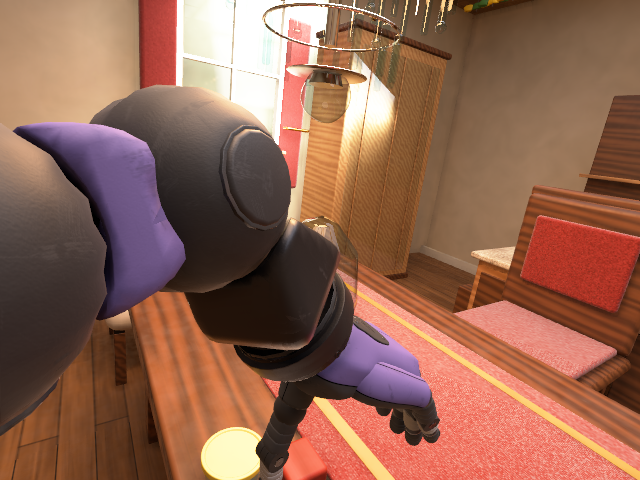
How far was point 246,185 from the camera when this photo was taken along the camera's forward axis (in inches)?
4.23

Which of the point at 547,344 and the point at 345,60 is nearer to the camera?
the point at 547,344

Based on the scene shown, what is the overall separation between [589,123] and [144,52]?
3874 millimetres

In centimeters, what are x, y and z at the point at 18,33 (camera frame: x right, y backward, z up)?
(-188.8, -220.2, 129.3)

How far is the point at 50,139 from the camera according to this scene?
0.08 metres

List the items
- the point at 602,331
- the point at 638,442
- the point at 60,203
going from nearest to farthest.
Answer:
the point at 60,203
the point at 638,442
the point at 602,331

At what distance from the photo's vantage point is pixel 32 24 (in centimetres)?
222.4

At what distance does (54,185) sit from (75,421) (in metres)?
1.99

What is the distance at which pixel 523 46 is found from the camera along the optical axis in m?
3.77

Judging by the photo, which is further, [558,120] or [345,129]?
[558,120]

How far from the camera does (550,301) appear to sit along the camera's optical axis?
5.682 feet

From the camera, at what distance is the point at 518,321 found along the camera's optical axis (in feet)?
5.46

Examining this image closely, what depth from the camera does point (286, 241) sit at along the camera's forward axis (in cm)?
13.3

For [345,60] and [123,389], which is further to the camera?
[345,60]

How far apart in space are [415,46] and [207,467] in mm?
3360

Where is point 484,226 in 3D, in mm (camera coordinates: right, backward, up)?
(1986, -4245, 163)

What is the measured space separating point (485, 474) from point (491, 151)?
4168 mm

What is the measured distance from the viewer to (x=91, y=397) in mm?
1704

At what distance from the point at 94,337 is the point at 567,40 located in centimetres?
475.1

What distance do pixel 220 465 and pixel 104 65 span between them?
2.85 meters

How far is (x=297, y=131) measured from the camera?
3.27 meters

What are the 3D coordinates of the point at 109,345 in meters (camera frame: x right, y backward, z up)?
(-1.262, -2.108, -0.632)

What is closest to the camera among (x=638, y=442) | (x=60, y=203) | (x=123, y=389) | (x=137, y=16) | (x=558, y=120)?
(x=60, y=203)
